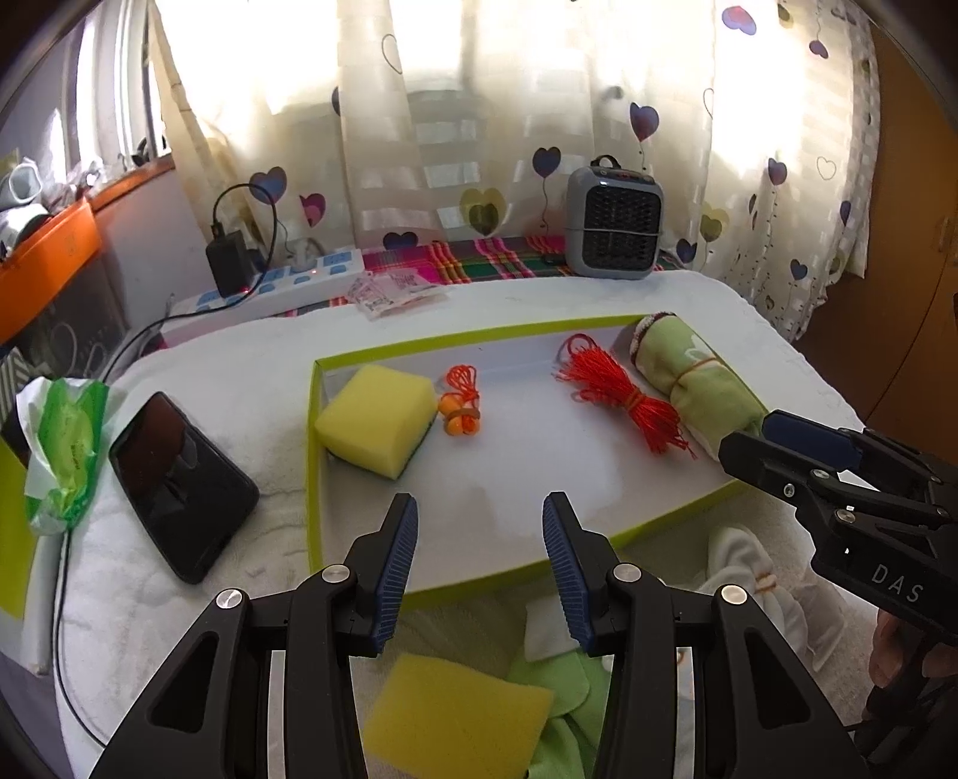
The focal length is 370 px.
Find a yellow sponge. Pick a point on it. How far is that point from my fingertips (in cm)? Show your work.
Where the fingertips would meet: at (477, 503), depth: about 13.1 cm
Yellow sponge: at (377, 420), depth: about 18.4 cm
Ahead = object depth - fingertip depth = 18.4 - 13.1 = 5.3 cm
Right of the fingertips: about -5.1 cm
Down from the fingertips: about -2.8 cm
Straight-line distance = sqrt(ahead^2 + right^2 + down^2) = sqrt(5.3^2 + (-5.1)^2 + (-2.8)^2) = 7.9 cm
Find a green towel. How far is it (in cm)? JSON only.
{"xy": [713, 404], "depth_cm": 19.1}
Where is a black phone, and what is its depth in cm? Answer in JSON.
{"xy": [191, 498], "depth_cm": 16.5}
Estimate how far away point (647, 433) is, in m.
0.203
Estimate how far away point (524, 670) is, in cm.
12.4
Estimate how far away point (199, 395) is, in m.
0.234
